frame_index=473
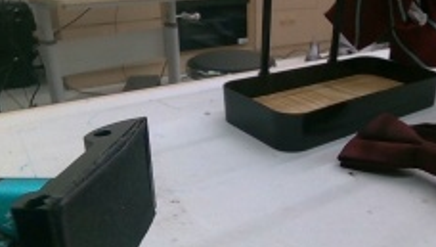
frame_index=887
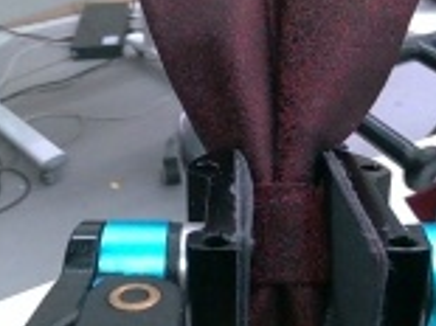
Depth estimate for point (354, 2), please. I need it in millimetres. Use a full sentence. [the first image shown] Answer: Along the camera's viewing axis, point (354, 2) is 412 millimetres out.
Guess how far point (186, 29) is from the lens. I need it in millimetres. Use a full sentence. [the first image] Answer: Point (186, 29) has a depth from the camera of 2871 millimetres.
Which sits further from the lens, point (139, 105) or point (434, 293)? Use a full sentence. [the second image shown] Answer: Depth comparison of point (434, 293) and point (139, 105): the farther is point (139, 105).
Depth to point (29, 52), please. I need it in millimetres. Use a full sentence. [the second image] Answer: From where the picture was taken, point (29, 52) is about 2242 millimetres away.
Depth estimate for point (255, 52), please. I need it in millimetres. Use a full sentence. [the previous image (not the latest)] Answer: Point (255, 52) has a depth from the camera of 1558 millimetres.
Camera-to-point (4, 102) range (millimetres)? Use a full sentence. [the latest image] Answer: Point (4, 102) has a depth from the camera of 1934 millimetres.
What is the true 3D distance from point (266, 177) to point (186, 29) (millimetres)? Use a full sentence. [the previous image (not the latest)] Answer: The real-world distance between point (266, 177) and point (186, 29) is approximately 2697 millimetres.
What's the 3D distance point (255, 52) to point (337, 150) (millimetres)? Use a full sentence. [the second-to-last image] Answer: The direct distance between point (255, 52) and point (337, 150) works out to 1292 millimetres.
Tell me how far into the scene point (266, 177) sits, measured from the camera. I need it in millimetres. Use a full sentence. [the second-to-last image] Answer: From the lens, point (266, 177) is about 270 millimetres away.
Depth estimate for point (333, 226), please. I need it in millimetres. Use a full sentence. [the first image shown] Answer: The z-distance from the camera to point (333, 226) is 217 millimetres.
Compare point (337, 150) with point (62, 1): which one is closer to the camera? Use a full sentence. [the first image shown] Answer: Of the two, point (337, 150) and point (62, 1), the one nearest the camera is point (337, 150).
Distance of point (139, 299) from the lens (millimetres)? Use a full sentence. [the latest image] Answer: In camera coordinates, point (139, 299) has a depth of 67 millimetres.
